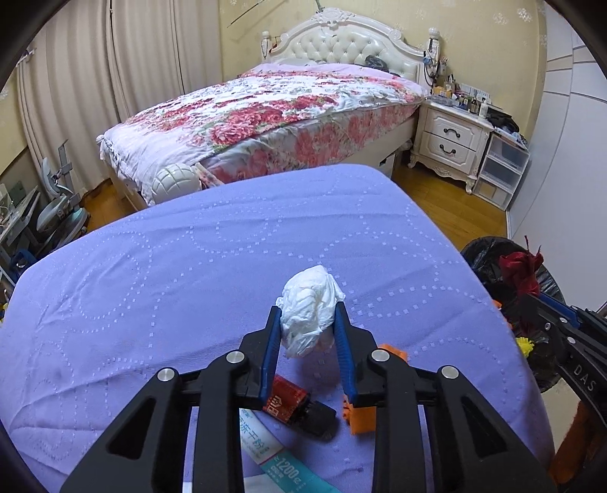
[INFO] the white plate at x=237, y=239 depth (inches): No white plate visible
[INFO] pixel of the purple-covered table: x=190, y=266
[INFO] floral bed pixel: x=273, y=114
[INFO] pixel of the white nightstand: x=452, y=140
[INFO] 3D distance between the surface at x=154, y=334 and the crumpled white tissue at x=309, y=313 (inches): 5.3
